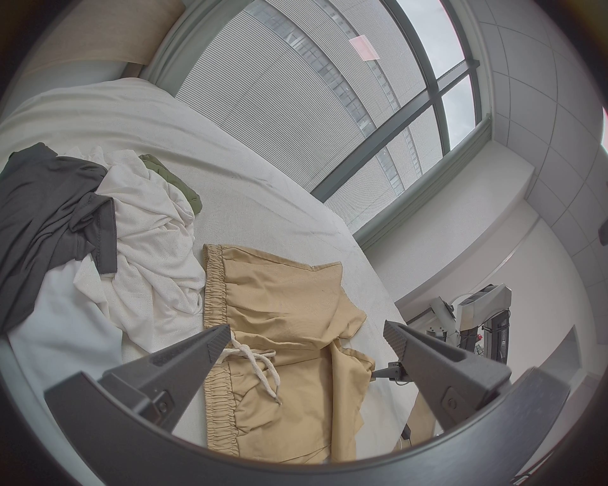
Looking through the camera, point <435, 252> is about five feet away.
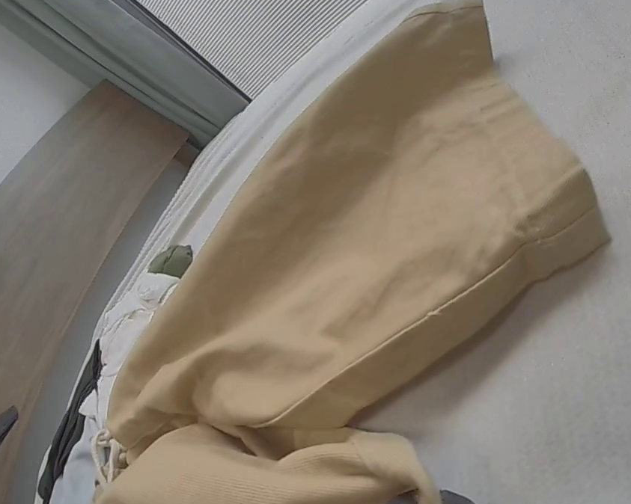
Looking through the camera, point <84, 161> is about four feet away.
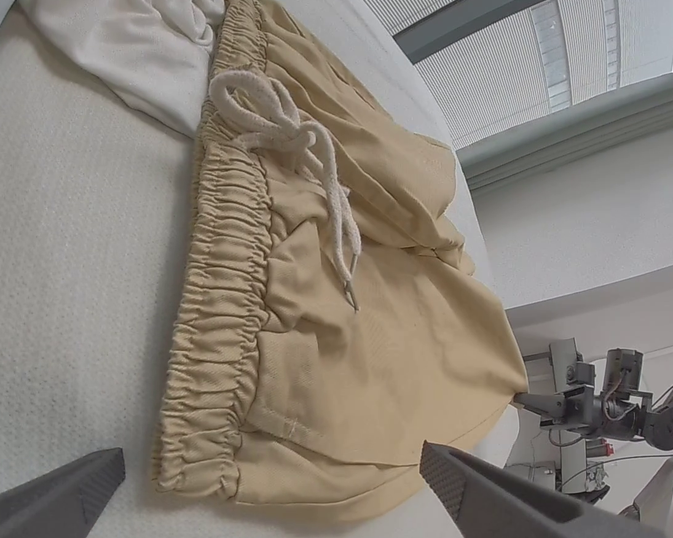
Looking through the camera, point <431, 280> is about one foot away.
